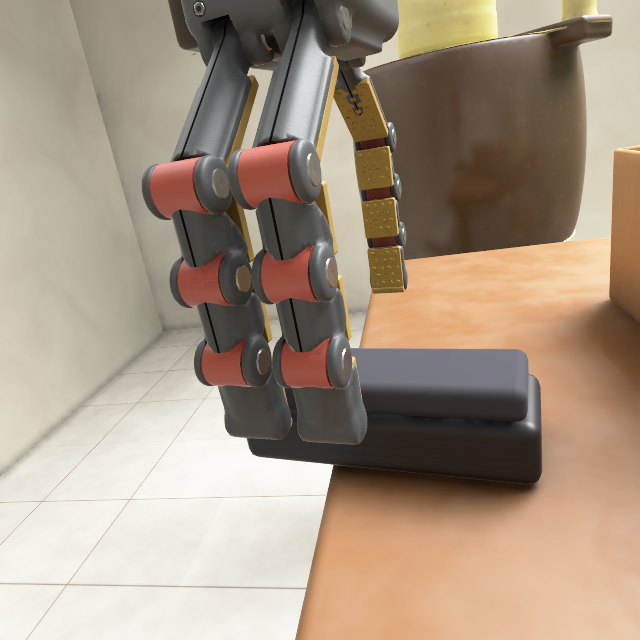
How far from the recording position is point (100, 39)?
2.45 metres

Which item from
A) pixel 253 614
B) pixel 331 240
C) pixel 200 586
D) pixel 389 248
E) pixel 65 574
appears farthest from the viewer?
pixel 65 574

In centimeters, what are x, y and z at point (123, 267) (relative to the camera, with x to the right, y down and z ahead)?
(-99.6, -26.6, 257.1)

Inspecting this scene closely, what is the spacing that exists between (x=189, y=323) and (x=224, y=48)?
2.87m

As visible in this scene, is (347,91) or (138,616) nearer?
(347,91)

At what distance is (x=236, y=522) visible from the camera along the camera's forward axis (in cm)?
133.1

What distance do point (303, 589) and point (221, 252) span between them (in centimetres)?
113.3

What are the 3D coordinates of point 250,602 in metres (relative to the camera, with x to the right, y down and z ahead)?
(-0.149, 0.606, 1.088)

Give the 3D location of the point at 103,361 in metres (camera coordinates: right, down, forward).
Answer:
(-1.001, 0.192, 2.344)

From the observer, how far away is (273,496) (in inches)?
55.34

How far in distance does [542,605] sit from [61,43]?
109.02 inches

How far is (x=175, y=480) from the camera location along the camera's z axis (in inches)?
61.05

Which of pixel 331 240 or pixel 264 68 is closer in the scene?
pixel 331 240

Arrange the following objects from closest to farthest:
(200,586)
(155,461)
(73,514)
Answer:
(200,586)
(73,514)
(155,461)

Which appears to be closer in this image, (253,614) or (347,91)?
(347,91)

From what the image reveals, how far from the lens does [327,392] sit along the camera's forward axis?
0.469ft

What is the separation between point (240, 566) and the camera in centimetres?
118.7

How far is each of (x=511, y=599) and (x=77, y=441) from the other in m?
2.00

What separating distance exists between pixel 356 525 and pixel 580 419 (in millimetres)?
126

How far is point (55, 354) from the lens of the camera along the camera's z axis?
2.05 metres

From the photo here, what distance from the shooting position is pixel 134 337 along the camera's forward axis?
2609 mm

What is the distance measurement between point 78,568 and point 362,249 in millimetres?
1860

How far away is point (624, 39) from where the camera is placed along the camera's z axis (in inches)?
83.38
